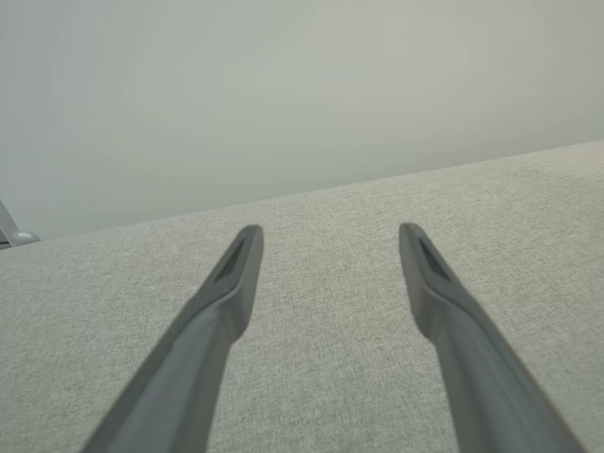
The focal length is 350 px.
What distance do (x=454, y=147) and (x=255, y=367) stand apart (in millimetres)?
550

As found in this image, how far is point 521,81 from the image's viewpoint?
544 millimetres

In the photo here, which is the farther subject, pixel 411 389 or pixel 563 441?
pixel 411 389

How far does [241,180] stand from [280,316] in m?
0.40

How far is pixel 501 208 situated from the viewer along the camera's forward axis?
0.29m

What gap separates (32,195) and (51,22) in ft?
0.89

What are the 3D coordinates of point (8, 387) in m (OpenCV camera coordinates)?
(-0.165, 0.091, 0.197)

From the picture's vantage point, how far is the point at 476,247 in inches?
9.84

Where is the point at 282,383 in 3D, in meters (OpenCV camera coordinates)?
(-0.010, 0.081, 0.180)

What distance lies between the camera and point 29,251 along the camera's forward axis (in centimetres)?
33.6

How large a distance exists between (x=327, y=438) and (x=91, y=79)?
1.721 ft

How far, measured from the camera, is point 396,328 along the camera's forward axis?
19.9 centimetres

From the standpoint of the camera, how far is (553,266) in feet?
0.74

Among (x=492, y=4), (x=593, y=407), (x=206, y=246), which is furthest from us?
(x=492, y=4)

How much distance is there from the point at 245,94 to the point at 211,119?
0.212 feet

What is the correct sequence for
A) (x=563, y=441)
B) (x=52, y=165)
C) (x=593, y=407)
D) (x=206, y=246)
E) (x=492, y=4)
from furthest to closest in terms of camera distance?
(x=52, y=165) → (x=492, y=4) → (x=206, y=246) → (x=593, y=407) → (x=563, y=441)

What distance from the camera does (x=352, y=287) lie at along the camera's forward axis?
0.23 meters

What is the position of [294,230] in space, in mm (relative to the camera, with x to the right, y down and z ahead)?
(-6, 2, 298)

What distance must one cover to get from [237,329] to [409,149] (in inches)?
22.24

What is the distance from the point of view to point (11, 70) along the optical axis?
1.469 feet

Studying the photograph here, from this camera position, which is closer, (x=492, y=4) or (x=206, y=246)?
(x=206, y=246)

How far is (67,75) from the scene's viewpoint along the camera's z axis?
18.11 inches

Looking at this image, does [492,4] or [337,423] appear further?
[492,4]
